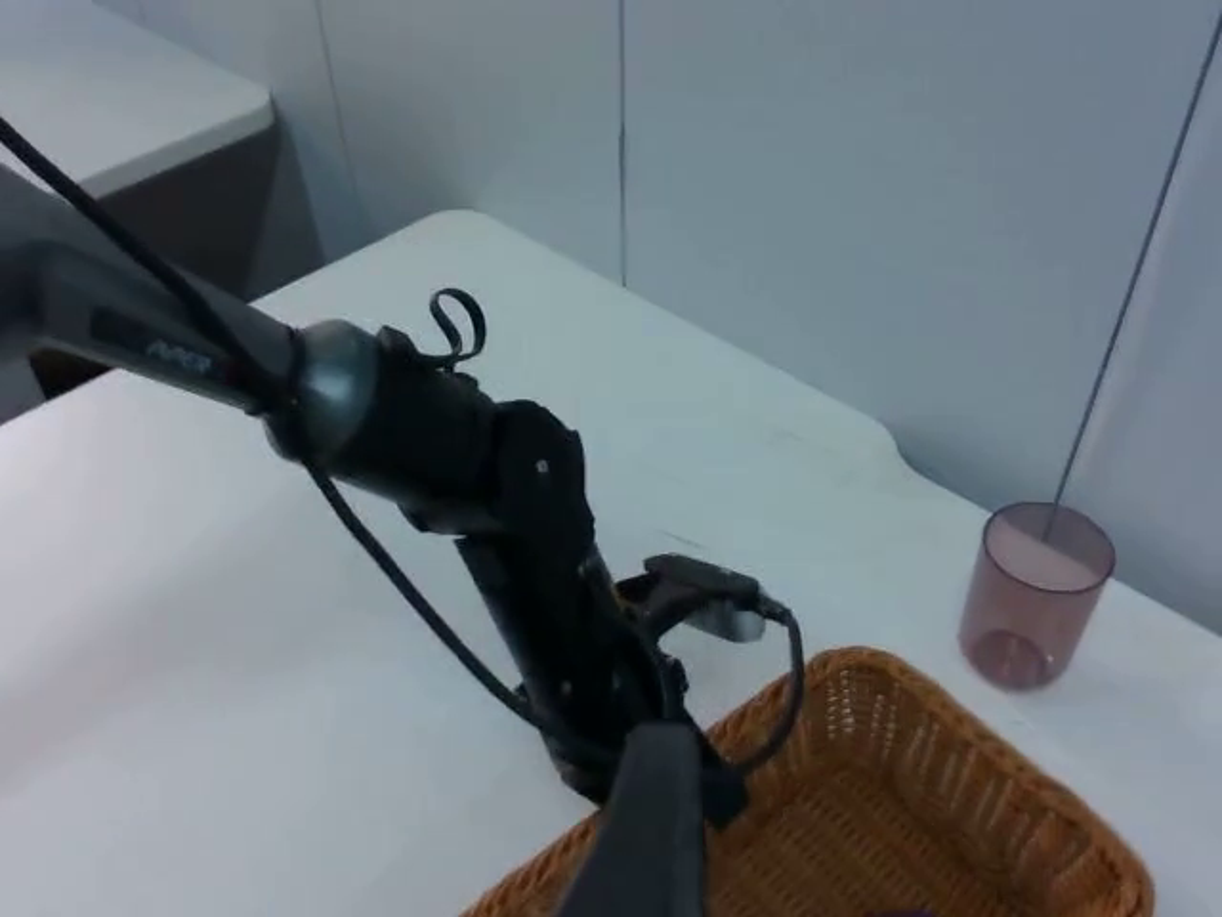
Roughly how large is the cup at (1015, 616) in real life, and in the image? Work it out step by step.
Actual size ≈ 11.0 cm
Endpoints: (986, 678), (1067, 509)
Size in pixels = √((1067 - 986)² + (678 - 509)²) = 187 px
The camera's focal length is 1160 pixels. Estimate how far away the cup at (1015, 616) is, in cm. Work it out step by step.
Depth = focal length · actual size / size in pixels = 1160 · 11.0 / 187 = 68.2 cm
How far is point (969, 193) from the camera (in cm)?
72.7
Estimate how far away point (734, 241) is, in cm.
90.2
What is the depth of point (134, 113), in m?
1.287
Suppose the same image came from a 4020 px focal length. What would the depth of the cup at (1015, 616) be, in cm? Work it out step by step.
Depth = focal length · actual size / size in pixels = 4020 · 11.0 / 187 = 236.5 cm
